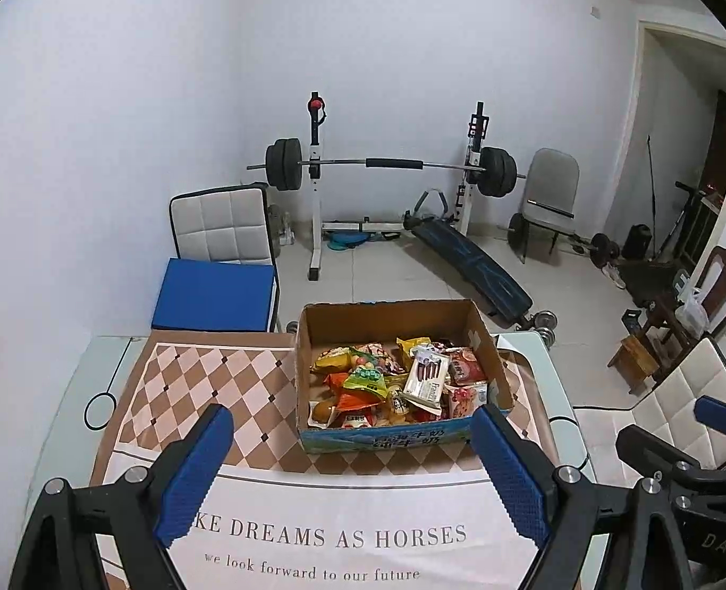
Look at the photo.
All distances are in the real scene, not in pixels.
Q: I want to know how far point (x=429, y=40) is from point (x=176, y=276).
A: ~1.96 m
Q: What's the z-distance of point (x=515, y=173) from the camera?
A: ~1.84 m
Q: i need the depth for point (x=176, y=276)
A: ~1.08 m
